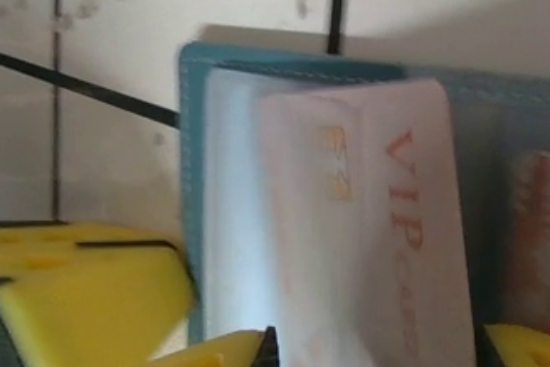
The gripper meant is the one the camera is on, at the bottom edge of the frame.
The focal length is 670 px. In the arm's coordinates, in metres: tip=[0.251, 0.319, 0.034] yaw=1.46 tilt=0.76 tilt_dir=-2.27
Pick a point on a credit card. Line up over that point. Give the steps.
Credit card: at (362, 246)
Spot straight below the gripper: (382, 360)
Offset right in the image: about -0.004 m
Offset up in the image: about 0.016 m
Image right, in the arm's axes = (cos(yaw), sin(yaw)) = (cos(1.46), sin(1.46)) = (0.111, 0.994)
Image up, in the arm's axes = (-sin(yaw), cos(yaw)) = (-0.994, 0.111)
Move = offset right * image right + offset up * image up = -0.004 * (0.111, 0.994) + 0.016 * (-0.994, 0.111) = (-0.016, -0.002) m
Goal = tip + move = (0.251, 0.319) + (-0.016, -0.002) = (0.235, 0.317) m
Distance to move = sqrt((-0.016)^2 + (-0.002)^2) = 0.016 m
Lined up before the move (within 0.02 m)? 0.016 < 0.02, so yes
